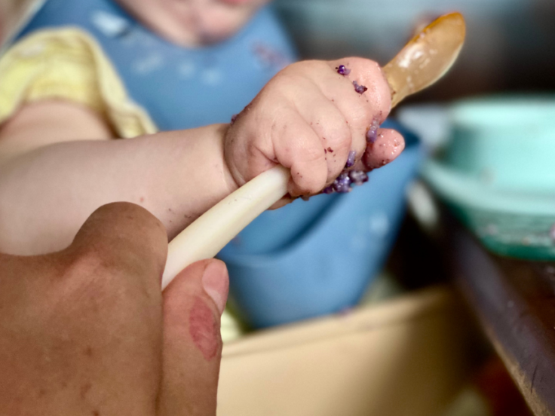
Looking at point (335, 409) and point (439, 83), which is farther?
point (439, 83)

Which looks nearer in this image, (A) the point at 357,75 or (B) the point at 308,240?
(A) the point at 357,75

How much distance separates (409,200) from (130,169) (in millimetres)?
315

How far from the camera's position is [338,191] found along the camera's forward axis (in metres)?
0.24

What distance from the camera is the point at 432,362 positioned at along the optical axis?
1.48ft

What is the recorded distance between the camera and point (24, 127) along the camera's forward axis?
0.38 m

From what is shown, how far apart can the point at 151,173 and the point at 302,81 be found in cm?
8

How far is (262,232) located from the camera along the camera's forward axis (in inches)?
16.0

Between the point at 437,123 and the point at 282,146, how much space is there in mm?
508

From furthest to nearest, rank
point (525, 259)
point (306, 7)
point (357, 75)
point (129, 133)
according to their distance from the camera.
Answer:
point (306, 7)
point (129, 133)
point (525, 259)
point (357, 75)

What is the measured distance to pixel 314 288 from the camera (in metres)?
0.40

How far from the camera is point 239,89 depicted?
46 cm

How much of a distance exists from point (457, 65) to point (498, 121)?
1.03 ft

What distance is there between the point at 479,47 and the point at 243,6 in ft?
1.71

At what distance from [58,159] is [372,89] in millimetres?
161

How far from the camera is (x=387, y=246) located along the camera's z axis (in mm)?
461

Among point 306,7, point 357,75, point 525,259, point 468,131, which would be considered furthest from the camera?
point 306,7

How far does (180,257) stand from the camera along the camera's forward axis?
0.20 metres

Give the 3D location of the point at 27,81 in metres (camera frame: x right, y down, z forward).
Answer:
(-0.16, -0.08, 0.40)

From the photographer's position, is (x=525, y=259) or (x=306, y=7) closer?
(x=525, y=259)

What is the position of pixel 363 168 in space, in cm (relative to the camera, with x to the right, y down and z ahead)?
(4, -2, 24)

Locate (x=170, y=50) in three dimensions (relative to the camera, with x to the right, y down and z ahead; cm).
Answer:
(-8, -12, 46)

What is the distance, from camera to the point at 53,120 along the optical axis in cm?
38
